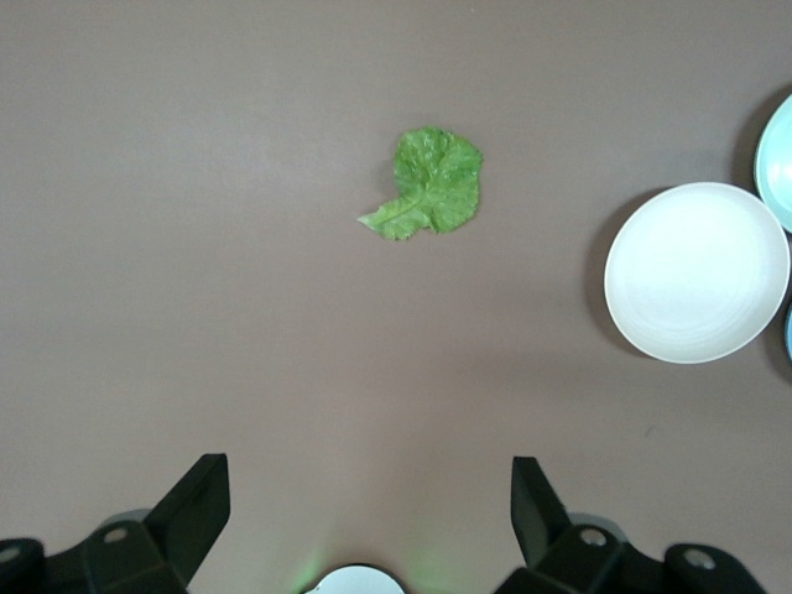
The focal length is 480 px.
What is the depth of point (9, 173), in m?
0.624
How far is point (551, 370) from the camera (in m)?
0.647
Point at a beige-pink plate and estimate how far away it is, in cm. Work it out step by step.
Position in the image: (697, 272)
Edge pixels: (657, 194), (736, 350)
Size in pixels = √((736 - 657)² + (350 - 194)²) = 175 px
Actual size ≈ 22.5 cm
Distance from the camera = focal length × actual size / size in pixels = 480 × 22.5 / 175 = 61.7 cm
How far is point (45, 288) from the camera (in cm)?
65.1
